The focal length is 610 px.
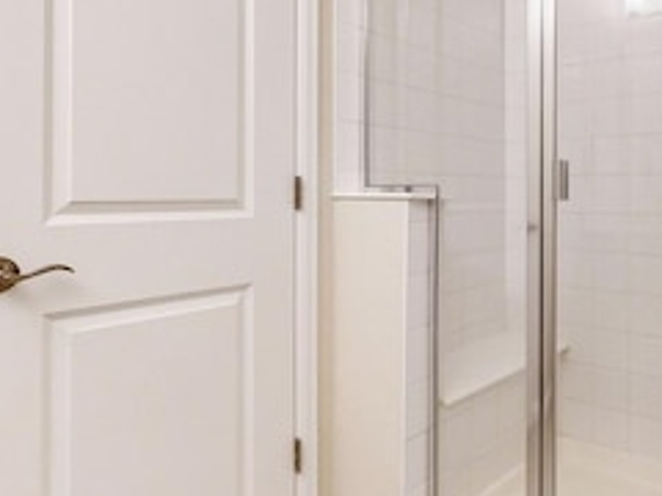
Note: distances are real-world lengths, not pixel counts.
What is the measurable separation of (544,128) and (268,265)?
75 cm

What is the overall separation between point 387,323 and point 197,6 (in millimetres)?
846

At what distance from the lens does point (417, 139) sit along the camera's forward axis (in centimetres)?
174

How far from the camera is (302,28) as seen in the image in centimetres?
158

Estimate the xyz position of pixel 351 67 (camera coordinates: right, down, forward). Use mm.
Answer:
(74, -500, 1684)

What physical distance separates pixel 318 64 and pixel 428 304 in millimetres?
688

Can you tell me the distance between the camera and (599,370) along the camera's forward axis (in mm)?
1609

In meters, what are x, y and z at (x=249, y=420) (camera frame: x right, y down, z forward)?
(-0.15, 0.39, 1.60)

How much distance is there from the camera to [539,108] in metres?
1.35

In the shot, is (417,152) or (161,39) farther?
(417,152)

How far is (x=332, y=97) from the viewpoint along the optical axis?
1.66 meters

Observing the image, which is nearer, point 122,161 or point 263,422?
point 122,161

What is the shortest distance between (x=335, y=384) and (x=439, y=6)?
1129mm

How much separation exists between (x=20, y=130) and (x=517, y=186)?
3.36 ft

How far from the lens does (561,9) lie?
1375 mm

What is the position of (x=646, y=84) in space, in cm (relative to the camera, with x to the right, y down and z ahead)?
(89, -46, 151)

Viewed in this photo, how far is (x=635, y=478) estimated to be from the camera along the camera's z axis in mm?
1669

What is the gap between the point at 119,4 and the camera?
132cm

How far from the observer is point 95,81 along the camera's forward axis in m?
1.32

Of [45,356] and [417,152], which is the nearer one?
[45,356]

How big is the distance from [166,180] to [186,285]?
0.75 feet
